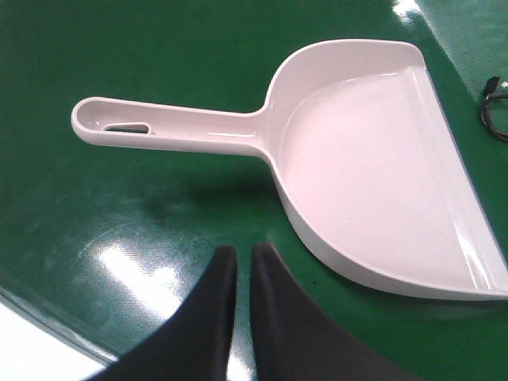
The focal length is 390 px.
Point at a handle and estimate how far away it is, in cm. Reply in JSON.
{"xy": [103, 121], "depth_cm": 25.2}
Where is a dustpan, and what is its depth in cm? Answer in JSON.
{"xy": [350, 131], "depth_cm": 34.1}
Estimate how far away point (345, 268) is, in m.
0.25
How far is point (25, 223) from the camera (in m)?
0.31
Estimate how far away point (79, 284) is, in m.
0.28
